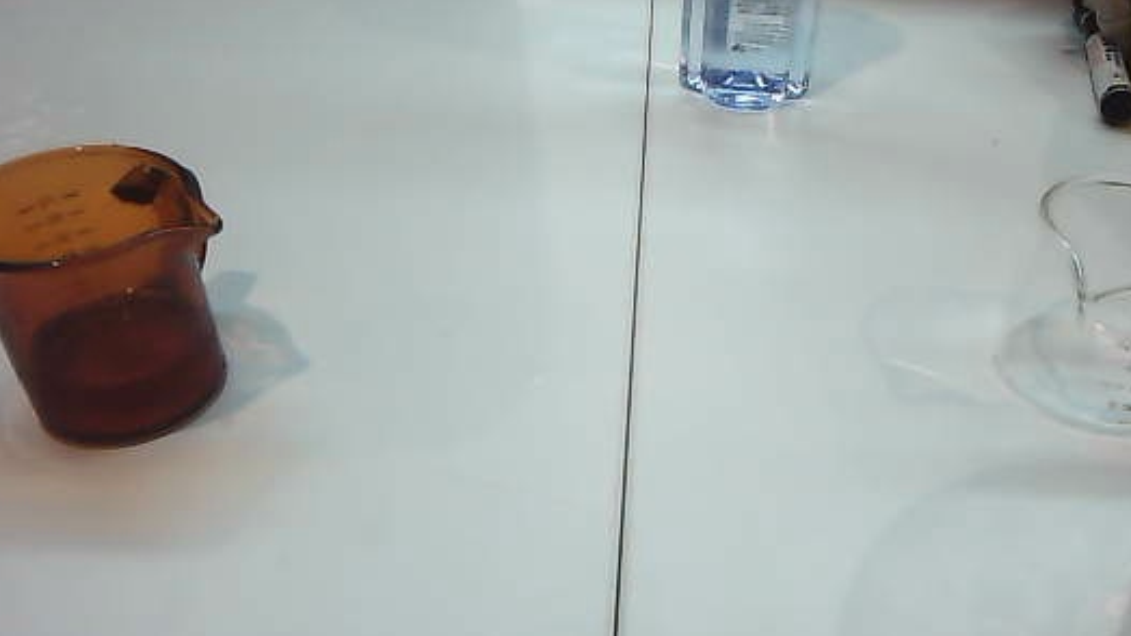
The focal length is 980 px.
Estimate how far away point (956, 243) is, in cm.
36.9
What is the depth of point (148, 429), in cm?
26.8
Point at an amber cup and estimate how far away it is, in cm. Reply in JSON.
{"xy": [94, 293], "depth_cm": 24.1}
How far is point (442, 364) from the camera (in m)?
0.299
